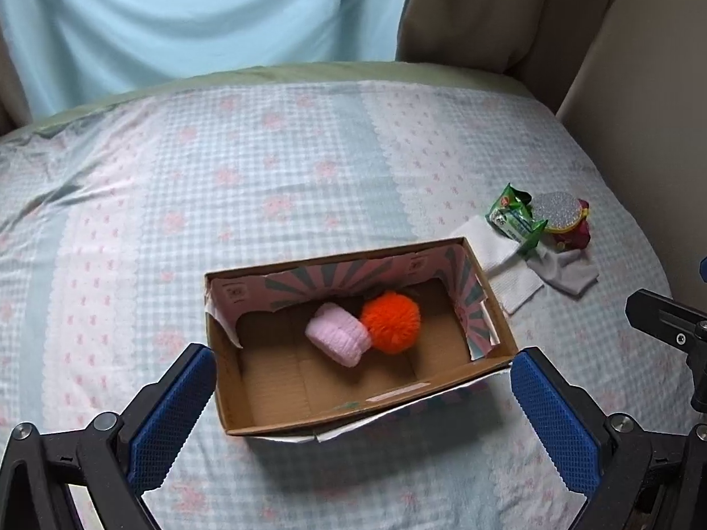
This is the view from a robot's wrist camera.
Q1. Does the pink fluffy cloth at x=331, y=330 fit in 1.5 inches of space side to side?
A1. no

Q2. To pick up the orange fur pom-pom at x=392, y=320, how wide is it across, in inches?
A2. about 2.6 inches

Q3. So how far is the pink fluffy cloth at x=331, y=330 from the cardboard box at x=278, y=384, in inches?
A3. about 3.8 inches

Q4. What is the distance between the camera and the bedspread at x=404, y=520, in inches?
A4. about 12.5 inches

